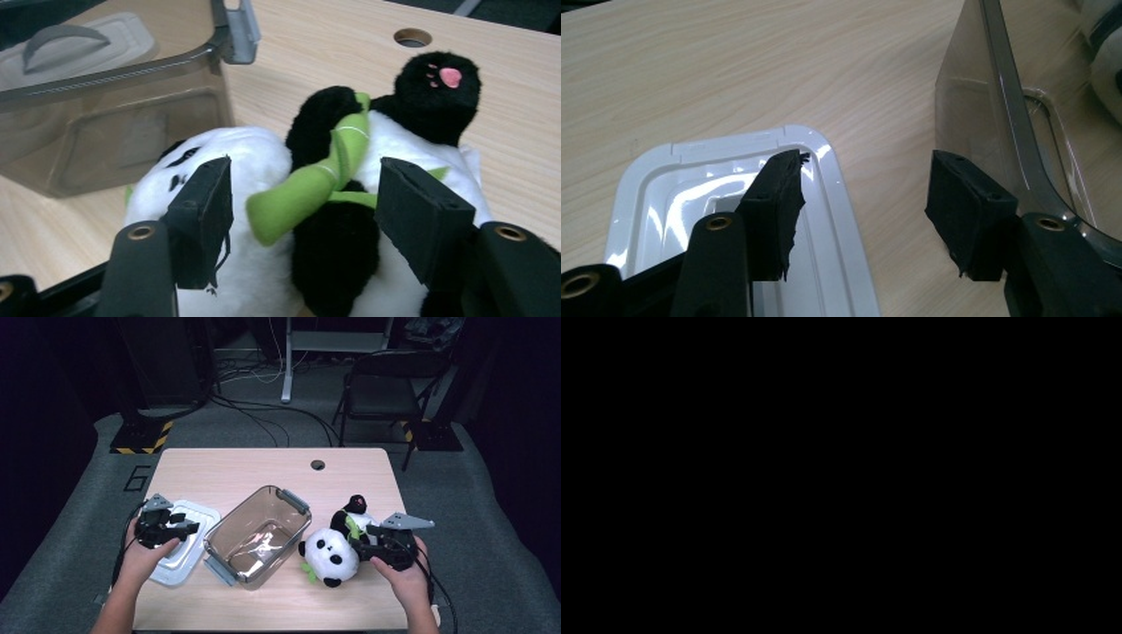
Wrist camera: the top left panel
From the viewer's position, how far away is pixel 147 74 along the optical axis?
0.18m

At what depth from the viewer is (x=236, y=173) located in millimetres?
148

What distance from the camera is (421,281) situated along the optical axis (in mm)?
74

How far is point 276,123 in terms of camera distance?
316mm

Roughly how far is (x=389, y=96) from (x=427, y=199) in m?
0.13

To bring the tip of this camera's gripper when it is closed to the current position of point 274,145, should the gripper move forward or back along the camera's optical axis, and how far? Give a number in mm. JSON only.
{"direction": "forward", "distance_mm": 58}

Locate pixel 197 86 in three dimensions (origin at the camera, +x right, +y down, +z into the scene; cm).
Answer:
(-5.8, -5.2, 20.4)

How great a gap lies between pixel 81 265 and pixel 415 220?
268 millimetres

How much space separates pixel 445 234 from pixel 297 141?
0.396 ft

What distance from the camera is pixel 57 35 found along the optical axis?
0.41 meters

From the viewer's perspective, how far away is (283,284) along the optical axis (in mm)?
147

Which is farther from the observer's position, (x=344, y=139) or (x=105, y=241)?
(x=105, y=241)

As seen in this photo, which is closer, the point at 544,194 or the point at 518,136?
the point at 544,194

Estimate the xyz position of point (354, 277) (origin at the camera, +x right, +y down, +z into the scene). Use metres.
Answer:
(0.036, 0.056, 0.134)

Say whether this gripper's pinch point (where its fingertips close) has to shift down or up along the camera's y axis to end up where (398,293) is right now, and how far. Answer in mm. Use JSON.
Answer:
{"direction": "down", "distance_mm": 53}

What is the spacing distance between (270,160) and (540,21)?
1.96 meters

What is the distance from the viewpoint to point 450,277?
0.07 meters

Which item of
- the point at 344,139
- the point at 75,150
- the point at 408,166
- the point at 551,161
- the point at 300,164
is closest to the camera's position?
the point at 408,166

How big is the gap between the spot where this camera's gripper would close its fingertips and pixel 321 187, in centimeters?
2.0

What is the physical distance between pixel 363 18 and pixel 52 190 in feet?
1.47

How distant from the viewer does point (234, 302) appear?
0.14 meters

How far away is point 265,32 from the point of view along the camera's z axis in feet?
1.41

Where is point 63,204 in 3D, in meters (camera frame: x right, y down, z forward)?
(-0.208, 0.044, 0.274)

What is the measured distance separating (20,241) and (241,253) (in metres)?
0.24

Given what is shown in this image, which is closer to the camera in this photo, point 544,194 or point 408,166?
point 408,166

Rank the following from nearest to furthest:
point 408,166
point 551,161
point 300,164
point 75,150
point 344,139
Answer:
point 408,166
point 344,139
point 300,164
point 75,150
point 551,161

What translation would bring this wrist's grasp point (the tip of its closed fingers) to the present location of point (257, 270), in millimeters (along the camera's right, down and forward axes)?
(-20, 46, 28)
